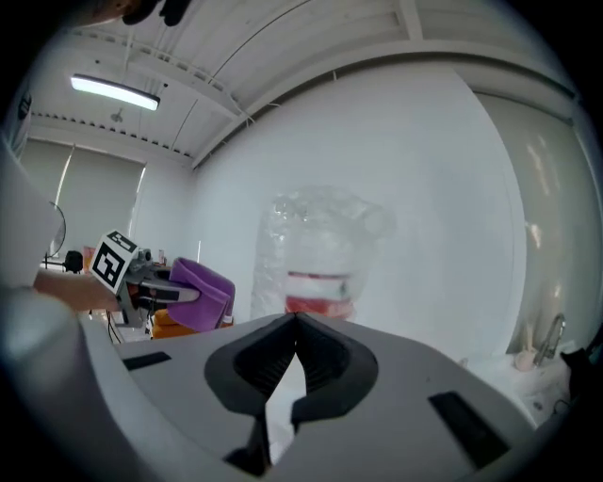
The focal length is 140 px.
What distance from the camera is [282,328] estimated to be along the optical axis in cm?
8.6

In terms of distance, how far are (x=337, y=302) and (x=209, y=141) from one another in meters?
2.948

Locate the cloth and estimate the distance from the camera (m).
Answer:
(203, 292), 0.227 m

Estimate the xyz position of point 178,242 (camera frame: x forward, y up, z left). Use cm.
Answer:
(208.0, 0.2, 218.1)

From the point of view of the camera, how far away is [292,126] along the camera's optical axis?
96.7 cm

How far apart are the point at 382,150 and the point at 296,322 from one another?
2.751ft

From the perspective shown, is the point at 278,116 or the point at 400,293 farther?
the point at 278,116

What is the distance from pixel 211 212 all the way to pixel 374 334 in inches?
76.83

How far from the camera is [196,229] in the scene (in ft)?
6.077

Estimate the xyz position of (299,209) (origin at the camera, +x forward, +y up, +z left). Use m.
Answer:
(0.254, 0.060, 0.004)

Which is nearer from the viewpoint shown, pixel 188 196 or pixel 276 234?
pixel 276 234

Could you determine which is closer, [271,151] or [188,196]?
[271,151]

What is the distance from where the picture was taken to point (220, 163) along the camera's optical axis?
1643 mm

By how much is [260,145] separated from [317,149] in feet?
2.277

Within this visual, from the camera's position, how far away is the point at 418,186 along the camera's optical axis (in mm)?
498

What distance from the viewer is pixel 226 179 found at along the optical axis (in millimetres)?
1460

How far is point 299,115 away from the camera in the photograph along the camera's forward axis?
0.949m

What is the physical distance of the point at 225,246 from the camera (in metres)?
1.292
